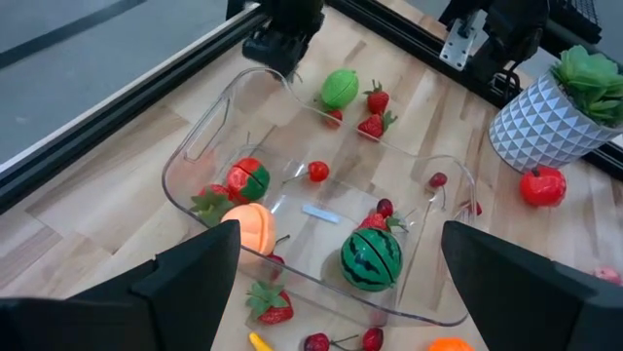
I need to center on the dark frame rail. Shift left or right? left
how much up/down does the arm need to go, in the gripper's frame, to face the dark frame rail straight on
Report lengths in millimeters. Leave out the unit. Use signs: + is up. 13
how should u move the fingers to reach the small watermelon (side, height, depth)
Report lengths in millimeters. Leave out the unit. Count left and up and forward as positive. (-41, -111, 149)
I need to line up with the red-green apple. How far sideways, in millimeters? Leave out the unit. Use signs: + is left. 76
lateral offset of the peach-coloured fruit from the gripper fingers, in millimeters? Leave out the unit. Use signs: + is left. 68
